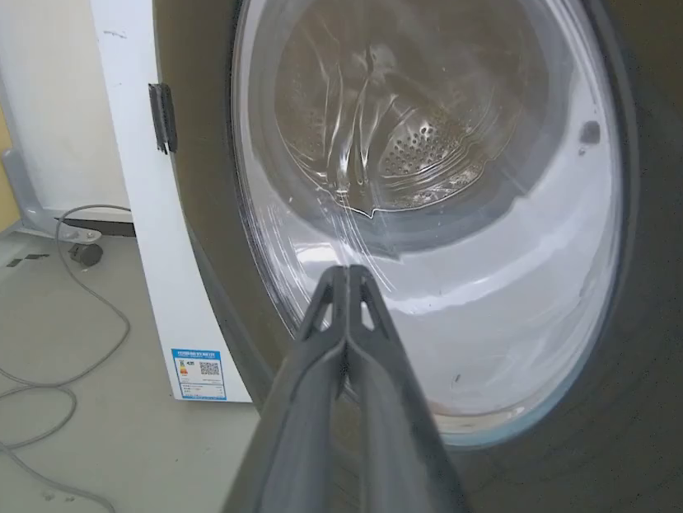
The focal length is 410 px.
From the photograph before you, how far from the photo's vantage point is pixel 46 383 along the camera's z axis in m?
0.680

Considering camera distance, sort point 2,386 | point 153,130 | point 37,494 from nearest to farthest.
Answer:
point 153,130, point 37,494, point 2,386

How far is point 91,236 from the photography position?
0.977 metres

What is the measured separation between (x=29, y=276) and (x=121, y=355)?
38.8cm

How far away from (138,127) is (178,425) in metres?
0.455

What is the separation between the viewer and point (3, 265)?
0.947 meters

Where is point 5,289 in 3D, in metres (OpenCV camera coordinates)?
(-0.744, 0.072, 0.885)

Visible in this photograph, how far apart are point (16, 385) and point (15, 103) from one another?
62.3 centimetres

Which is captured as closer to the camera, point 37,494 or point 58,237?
point 37,494

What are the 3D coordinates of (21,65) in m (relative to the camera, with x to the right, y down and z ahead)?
(-0.681, -0.406, 0.839)

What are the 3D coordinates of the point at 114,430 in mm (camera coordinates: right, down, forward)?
(-350, 267, 618)

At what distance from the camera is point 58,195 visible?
3.293ft

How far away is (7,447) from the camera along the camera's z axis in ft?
1.913

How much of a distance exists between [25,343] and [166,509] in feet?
1.509

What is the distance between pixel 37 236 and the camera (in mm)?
1013

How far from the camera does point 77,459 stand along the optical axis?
1.888ft

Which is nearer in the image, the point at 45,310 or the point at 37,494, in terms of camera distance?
the point at 37,494

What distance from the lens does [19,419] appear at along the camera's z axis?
621mm

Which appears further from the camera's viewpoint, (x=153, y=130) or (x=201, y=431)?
(x=201, y=431)

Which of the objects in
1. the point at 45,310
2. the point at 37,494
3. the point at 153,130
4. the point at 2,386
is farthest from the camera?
the point at 45,310

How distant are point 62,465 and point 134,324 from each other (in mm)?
291

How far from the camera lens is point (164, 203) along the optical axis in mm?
450

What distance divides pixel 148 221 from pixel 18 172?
710 millimetres
